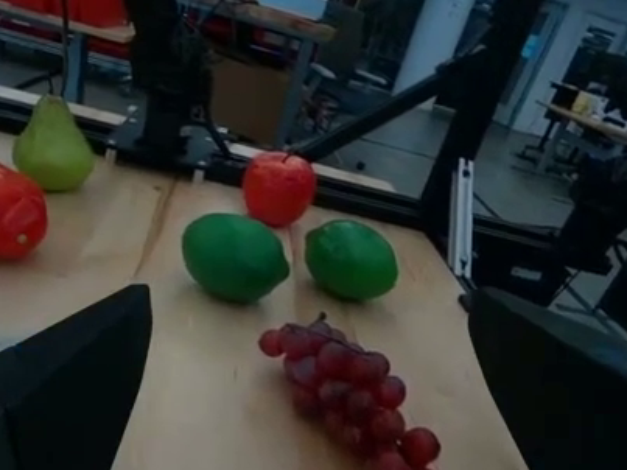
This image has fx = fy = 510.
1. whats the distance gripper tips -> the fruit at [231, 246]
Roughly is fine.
11 inches
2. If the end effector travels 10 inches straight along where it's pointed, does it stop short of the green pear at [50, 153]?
Yes
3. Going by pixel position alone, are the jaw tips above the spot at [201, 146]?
No
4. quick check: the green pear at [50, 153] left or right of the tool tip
Left
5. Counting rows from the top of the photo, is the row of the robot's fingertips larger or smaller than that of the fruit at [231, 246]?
Larger
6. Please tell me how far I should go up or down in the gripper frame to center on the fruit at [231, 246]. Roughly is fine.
4 inches down
